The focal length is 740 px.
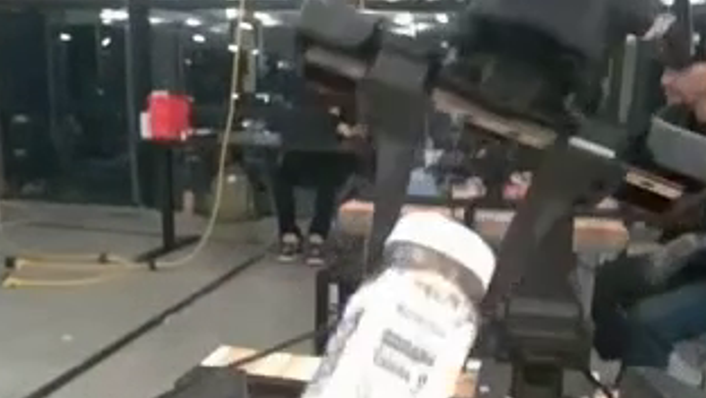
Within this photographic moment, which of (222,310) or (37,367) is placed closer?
(37,367)

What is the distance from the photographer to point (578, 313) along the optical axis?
663 mm

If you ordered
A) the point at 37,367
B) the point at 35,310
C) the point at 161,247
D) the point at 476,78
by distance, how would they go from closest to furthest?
the point at 476,78 < the point at 37,367 < the point at 35,310 < the point at 161,247

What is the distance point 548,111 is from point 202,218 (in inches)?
197.19

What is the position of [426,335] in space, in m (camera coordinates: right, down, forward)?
(0.027, 0.051, 0.269)

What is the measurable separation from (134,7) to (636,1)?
5.22 metres

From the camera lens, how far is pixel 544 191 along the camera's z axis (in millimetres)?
296

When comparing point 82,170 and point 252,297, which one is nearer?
point 252,297

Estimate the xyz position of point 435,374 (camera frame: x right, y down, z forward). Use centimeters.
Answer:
(3.1, 6.5, 26.5)

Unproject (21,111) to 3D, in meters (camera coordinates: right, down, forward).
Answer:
(-2.374, -0.613, 5.406)

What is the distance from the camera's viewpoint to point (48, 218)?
5.43 metres

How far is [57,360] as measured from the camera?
3167 millimetres

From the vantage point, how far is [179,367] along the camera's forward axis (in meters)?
3.12

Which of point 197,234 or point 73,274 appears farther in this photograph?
point 197,234

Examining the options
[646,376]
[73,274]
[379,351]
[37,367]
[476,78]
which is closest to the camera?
[646,376]

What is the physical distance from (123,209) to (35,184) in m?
0.71

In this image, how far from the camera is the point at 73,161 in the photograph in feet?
17.62

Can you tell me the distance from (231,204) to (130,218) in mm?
800

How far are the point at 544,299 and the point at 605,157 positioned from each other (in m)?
0.39

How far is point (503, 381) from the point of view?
0.78 m

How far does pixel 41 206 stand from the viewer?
5.50 metres

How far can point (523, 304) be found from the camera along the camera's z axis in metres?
0.67

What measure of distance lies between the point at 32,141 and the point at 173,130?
137.0 centimetres
